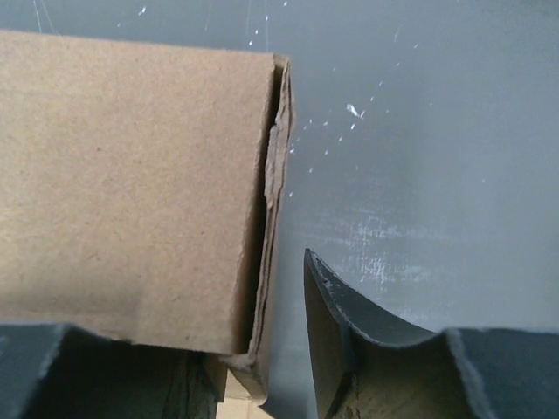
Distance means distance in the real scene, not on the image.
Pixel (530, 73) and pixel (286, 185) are 179 mm apart.
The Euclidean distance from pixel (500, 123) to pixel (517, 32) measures 62 mm.
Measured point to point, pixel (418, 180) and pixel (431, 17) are 111 mm apart.
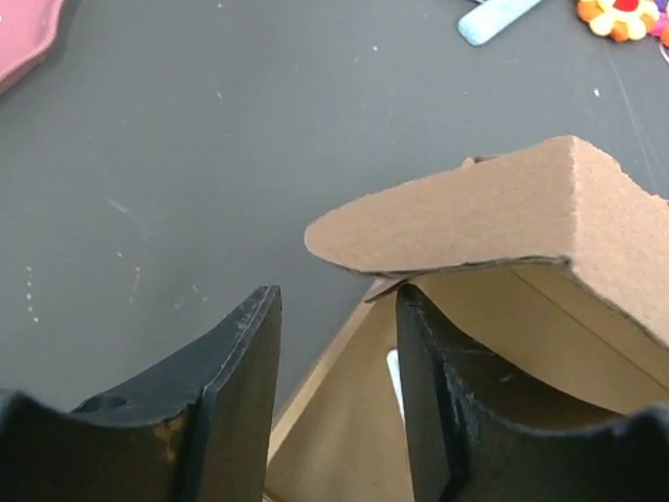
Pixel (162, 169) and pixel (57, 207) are 57 mm apart.
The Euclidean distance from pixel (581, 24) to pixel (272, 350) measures 400 mm.
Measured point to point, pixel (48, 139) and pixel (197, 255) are 103 mm apart.
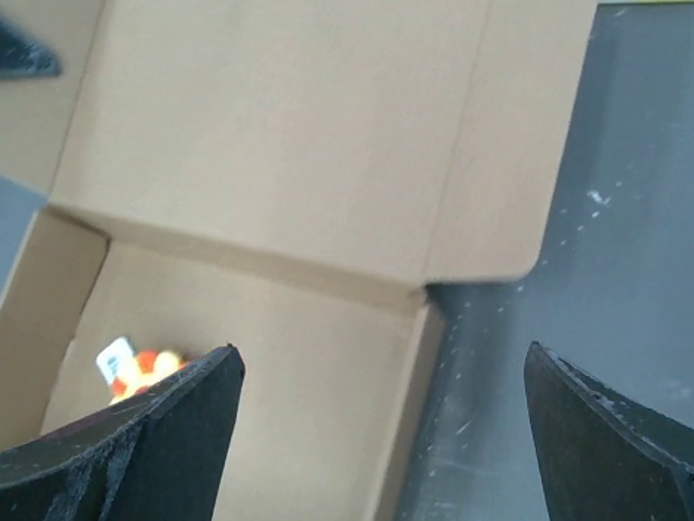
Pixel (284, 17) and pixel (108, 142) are 133 mm apart.
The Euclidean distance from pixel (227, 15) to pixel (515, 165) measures 197 mm.
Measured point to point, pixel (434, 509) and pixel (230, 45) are 293 mm apart.
